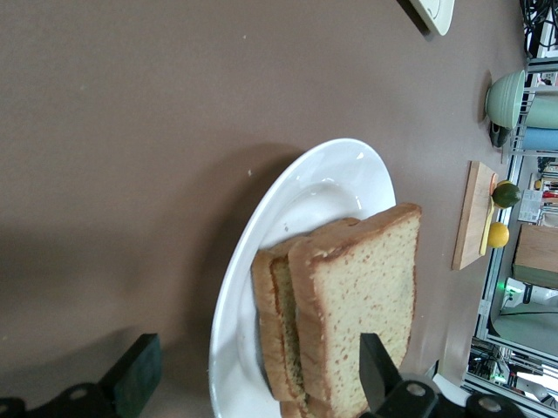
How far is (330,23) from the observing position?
0.794 ft

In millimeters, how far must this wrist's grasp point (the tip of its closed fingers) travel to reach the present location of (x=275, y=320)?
45

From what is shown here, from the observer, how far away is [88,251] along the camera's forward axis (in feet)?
0.45

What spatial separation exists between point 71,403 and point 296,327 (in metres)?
0.14

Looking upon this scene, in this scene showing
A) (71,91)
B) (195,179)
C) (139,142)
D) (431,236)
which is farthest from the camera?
(431,236)

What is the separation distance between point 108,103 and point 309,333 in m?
0.16

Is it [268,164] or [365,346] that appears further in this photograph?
[268,164]

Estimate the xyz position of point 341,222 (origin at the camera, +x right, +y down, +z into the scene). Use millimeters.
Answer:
(47, 8, 270)

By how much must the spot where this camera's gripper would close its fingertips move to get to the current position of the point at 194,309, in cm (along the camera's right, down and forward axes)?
(-3.8, -0.9, 2.2)

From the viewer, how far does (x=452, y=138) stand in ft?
1.80

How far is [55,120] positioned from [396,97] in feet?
1.05

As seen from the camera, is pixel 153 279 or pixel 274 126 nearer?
pixel 153 279

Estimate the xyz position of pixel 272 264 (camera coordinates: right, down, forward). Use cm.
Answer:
(-0.6, 3.0, 20.0)

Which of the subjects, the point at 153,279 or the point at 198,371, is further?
the point at 198,371

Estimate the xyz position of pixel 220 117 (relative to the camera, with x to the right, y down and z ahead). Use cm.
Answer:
(-3.3, -5.1, 17.9)

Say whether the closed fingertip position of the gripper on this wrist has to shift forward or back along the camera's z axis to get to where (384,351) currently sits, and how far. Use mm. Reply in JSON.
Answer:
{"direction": "back", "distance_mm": 34}

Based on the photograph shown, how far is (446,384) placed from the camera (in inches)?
27.23

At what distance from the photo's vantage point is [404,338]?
0.874 ft

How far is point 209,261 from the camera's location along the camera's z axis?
190 millimetres

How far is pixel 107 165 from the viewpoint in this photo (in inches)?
5.44

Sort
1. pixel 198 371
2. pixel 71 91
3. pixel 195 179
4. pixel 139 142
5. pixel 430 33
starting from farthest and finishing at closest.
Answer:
pixel 430 33 → pixel 198 371 → pixel 195 179 → pixel 139 142 → pixel 71 91

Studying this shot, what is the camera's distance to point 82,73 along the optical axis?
0.412 feet

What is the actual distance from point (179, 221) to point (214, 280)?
1.78 inches

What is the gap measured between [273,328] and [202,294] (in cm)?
5.2

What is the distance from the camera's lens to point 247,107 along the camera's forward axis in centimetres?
19.3

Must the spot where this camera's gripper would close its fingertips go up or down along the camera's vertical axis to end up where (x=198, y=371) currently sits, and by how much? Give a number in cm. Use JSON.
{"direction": "down", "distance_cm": 3.0}

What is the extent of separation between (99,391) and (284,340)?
12.6cm
